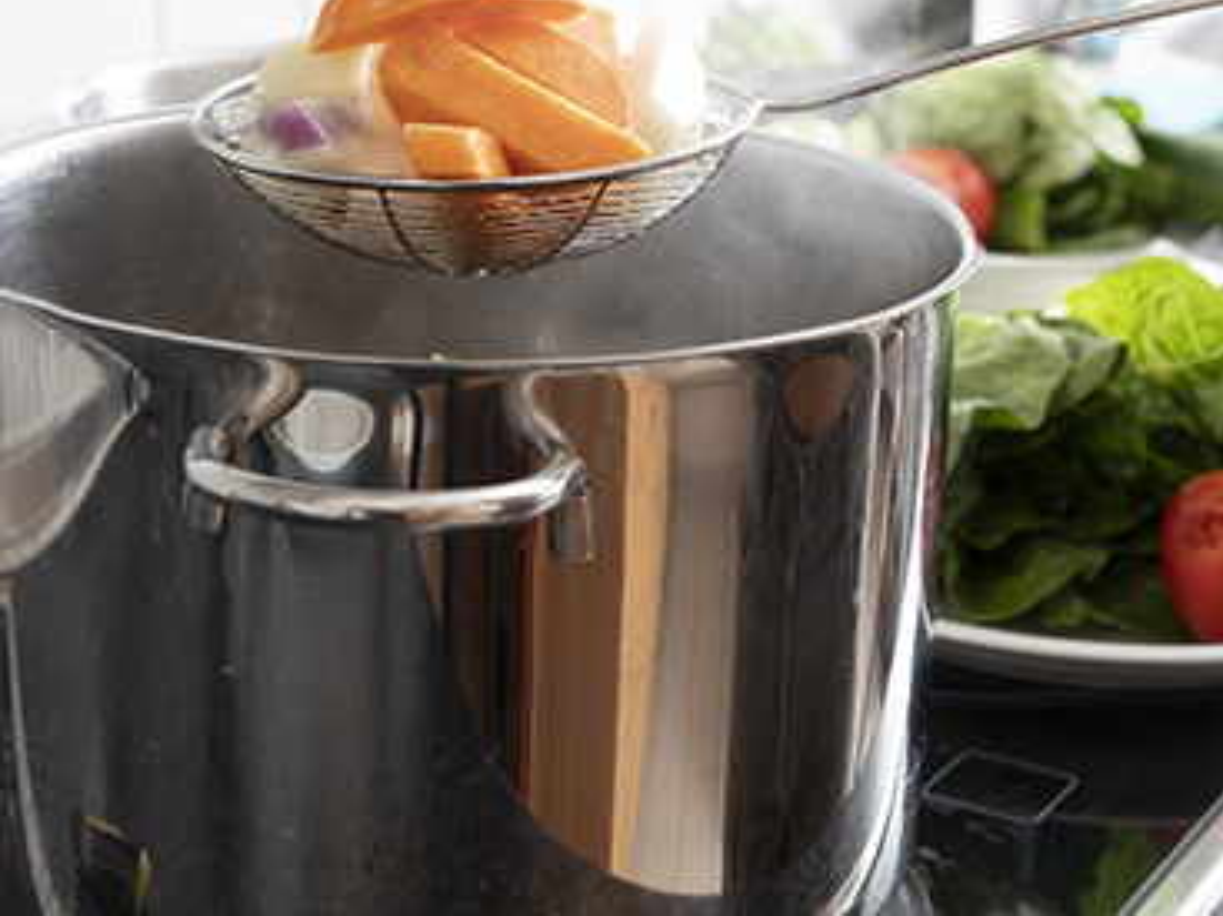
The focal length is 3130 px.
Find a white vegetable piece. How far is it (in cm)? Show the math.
Pixel: (664, 88)
Edge pixels: (654, 18), (674, 148)
Size in pixels = √((674 − 654)² + (148 − 18)²) = 132 px
True size ≈ 4.0 cm
Depth = focal length × true size / size in pixels = 3130 × 4.0 / 132 = 94.8 cm
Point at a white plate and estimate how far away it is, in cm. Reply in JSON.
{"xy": [1204, 661], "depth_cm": 104.1}
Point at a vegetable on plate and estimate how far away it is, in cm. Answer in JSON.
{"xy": [1201, 411], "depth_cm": 112.0}
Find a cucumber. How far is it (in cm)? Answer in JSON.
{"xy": [1221, 181], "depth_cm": 162.9}
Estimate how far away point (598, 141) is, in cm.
91.0
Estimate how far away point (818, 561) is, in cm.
83.0
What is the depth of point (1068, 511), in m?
1.112
